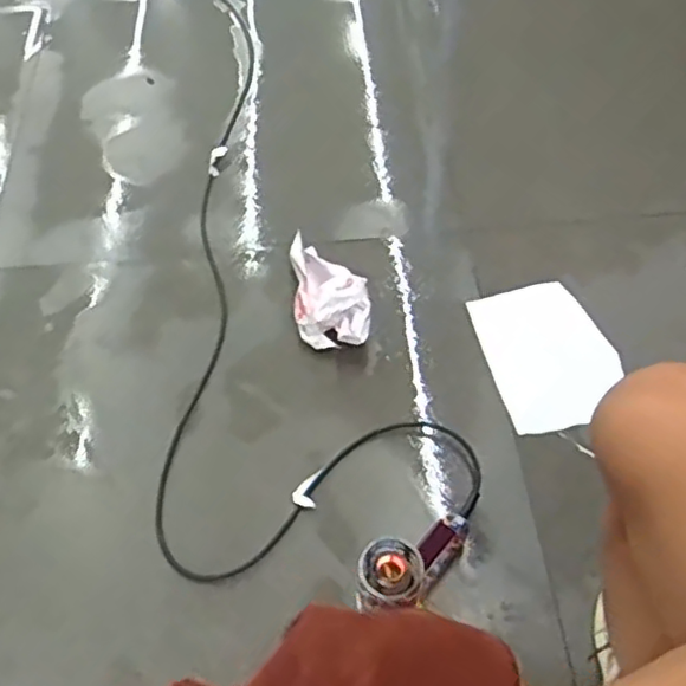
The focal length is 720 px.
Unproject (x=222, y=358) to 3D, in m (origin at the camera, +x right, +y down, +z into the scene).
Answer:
(-0.171, 0.023, 1.024)

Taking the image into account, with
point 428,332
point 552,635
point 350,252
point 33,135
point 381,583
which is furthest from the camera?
point 33,135

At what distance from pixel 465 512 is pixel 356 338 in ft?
0.909

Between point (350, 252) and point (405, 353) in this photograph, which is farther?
point (350, 252)

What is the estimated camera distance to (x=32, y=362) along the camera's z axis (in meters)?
1.068

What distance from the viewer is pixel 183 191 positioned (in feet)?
4.142

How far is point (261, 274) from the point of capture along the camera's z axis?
1130 mm

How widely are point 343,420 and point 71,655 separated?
44.2 cm

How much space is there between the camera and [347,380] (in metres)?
1.037

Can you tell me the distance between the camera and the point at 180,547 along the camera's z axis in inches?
35.25

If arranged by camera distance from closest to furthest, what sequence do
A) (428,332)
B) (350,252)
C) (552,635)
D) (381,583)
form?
1. (381,583)
2. (552,635)
3. (428,332)
4. (350,252)

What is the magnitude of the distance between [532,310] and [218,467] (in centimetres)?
51.1

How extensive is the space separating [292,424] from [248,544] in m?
0.180

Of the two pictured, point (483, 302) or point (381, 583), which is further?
point (483, 302)

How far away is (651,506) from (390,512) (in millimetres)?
511

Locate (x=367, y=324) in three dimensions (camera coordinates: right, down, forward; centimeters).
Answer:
(3.4, -2.6, 102.4)

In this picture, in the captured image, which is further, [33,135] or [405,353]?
[33,135]

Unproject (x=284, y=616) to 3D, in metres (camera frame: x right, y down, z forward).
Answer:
(-0.069, 0.325, 0.855)

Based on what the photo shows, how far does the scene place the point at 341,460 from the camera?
94.5cm

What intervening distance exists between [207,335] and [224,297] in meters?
0.079

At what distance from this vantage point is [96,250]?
1.216 metres

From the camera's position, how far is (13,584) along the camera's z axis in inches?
34.05

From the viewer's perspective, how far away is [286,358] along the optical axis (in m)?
1.036
